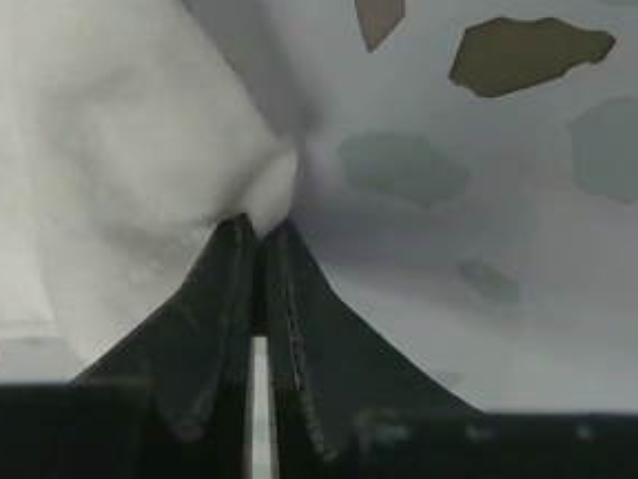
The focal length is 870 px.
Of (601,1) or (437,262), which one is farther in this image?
(437,262)

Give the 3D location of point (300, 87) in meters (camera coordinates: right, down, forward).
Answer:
(-0.003, -0.022, 0.124)

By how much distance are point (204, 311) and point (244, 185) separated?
4.4cm

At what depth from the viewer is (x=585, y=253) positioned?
134 mm

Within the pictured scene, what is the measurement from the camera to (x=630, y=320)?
0.143 metres

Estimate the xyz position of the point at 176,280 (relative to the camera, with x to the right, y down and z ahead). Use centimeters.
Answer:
(-2.7, 0.7, 16.3)

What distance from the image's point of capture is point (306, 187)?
0.459 feet

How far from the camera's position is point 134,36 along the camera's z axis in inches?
4.92

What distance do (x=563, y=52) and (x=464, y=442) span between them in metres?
0.085

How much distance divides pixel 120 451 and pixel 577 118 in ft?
0.310

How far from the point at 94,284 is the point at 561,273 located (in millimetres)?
86

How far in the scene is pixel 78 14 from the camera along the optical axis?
0.408 feet

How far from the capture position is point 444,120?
4.81 inches

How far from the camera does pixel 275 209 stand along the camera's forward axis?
0.469ft

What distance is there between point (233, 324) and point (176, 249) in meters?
0.061

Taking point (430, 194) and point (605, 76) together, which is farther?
point (430, 194)

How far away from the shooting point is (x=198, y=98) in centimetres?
13.1

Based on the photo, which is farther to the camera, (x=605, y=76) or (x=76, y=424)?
(x=605, y=76)

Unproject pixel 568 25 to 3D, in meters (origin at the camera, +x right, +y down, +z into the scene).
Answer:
(0.030, -0.026, 0.106)

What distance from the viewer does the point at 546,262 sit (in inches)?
5.44

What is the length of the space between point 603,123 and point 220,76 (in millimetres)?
54

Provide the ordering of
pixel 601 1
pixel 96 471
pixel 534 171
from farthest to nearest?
pixel 534 171
pixel 601 1
pixel 96 471

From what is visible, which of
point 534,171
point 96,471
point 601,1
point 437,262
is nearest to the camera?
point 96,471
